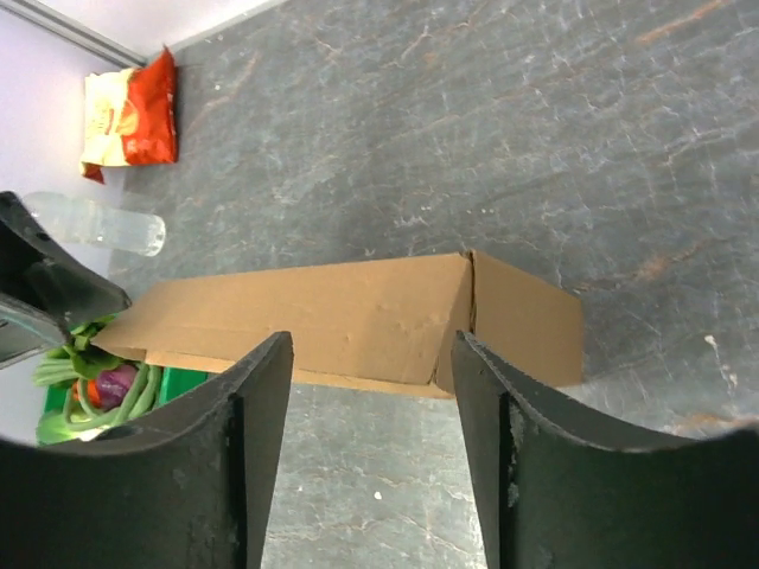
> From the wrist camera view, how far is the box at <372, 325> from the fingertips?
5.1 centimetres
